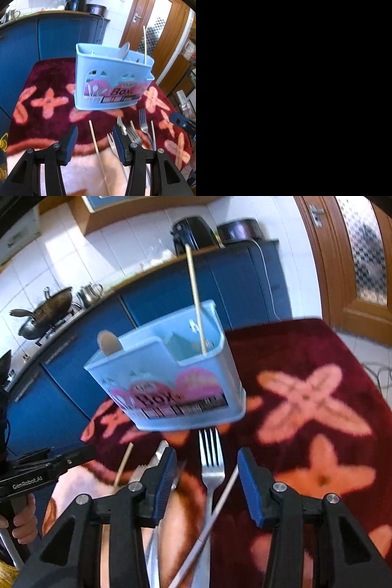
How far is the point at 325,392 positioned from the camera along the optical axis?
0.665 feet

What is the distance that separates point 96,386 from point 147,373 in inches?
21.83

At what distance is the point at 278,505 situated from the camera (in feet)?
0.211

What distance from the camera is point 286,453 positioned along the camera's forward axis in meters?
0.167

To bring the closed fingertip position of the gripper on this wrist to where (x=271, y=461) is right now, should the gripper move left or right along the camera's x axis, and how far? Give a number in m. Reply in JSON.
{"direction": "right", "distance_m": 0.069}

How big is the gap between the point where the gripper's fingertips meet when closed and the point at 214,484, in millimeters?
71

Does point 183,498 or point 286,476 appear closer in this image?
point 286,476

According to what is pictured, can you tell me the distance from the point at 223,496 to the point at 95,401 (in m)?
0.663

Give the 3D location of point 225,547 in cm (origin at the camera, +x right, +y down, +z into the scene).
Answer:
(2.5, 13.8, 12.0)

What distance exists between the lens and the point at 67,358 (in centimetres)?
54.3

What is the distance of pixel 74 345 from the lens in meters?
0.545

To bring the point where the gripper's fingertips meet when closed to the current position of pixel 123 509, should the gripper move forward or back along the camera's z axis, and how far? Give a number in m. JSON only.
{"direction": "back", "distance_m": 0.066}

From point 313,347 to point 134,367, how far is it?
0.297 meters

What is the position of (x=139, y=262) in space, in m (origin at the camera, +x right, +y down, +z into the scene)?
(-0.392, -0.878, 0.978)

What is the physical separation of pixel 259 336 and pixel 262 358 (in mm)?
88

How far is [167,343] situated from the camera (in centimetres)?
22.0

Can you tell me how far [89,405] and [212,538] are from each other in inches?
26.88

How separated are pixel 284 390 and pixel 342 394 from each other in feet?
0.276

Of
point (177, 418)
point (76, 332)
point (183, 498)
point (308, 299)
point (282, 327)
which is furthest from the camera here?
point (308, 299)

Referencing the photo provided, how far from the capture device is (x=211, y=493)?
167mm

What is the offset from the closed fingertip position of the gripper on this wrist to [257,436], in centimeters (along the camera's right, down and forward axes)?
(6.3, 0.5, 7.5)

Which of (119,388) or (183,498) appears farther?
(119,388)

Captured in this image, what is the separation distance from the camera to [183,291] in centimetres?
74.0

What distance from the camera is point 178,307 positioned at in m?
0.757

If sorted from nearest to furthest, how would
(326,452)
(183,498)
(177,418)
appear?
(326,452) < (183,498) < (177,418)

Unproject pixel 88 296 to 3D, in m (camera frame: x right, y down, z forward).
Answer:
(-0.600, -0.538, 0.799)

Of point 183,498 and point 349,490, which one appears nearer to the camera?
point 349,490
